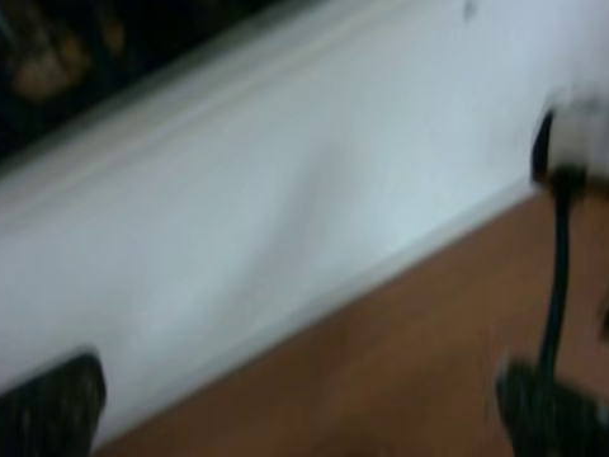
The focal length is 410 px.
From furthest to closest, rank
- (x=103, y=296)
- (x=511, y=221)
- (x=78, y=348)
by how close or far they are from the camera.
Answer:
(x=511, y=221) > (x=78, y=348) > (x=103, y=296)

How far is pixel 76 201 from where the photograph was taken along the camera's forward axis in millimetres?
411

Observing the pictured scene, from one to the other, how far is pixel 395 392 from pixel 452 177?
12.00 inches

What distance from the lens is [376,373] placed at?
1.737ft

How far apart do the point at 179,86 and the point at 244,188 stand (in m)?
0.131

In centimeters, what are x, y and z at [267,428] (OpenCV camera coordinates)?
(-4.8, 26.0, 53.5)

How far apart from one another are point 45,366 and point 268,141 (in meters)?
0.403

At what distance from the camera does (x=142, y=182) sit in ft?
1.393

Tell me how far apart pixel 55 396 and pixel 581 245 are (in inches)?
24.47

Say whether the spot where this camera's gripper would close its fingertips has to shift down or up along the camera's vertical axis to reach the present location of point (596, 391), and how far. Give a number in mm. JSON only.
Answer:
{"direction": "down", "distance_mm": 140}

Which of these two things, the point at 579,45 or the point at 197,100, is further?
the point at 579,45

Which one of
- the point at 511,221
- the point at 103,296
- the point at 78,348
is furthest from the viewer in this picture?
the point at 511,221

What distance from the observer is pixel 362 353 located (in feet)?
1.820

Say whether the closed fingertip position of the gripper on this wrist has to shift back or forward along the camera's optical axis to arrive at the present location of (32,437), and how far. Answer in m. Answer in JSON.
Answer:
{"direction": "back", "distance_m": 0.024}

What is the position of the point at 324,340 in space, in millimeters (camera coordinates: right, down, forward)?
(28, 160, 589)

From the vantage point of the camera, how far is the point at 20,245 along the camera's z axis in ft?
1.369

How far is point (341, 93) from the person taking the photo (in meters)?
0.444

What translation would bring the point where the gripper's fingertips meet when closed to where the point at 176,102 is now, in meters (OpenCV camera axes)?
(-0.121, -0.154, 0.297)

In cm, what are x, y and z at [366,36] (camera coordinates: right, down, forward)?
(6.2, -19.5, 41.5)

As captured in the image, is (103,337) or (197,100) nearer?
(197,100)

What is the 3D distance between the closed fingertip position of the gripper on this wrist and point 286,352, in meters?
0.524

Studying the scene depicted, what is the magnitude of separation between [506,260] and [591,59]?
297mm

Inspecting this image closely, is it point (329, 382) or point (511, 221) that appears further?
point (511, 221)

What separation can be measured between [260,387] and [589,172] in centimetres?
49.9

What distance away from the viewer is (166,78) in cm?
40.2

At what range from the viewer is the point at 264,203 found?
49.5cm

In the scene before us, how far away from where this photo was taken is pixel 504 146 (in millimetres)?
587
